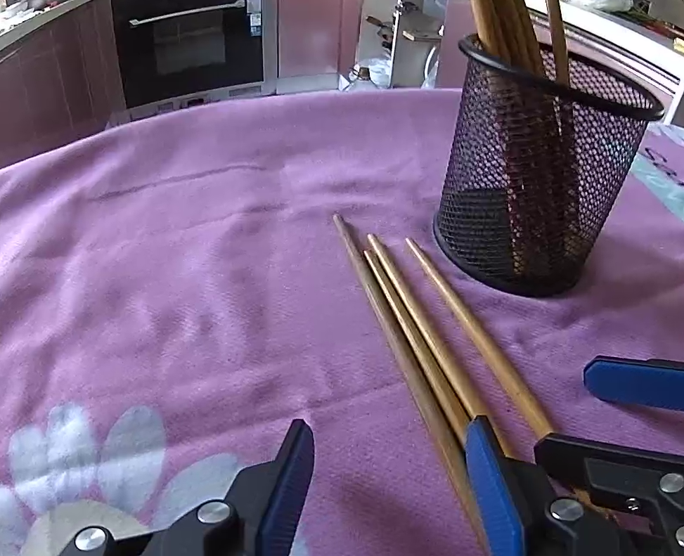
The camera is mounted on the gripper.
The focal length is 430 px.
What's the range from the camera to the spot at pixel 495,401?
Around 139 millimetres.

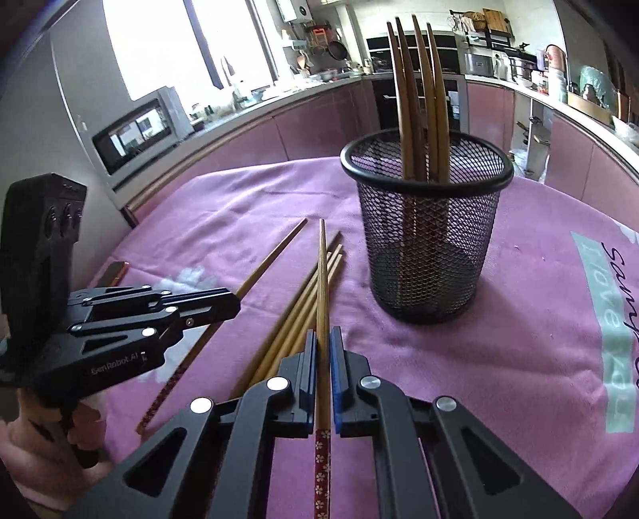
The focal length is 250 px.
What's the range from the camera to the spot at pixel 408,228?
Around 97 millimetres.

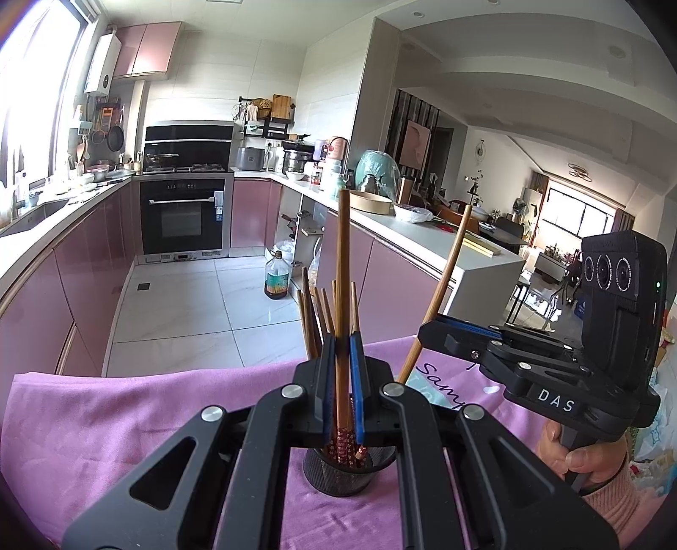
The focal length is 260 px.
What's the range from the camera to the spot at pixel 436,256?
Around 777 millimetres.

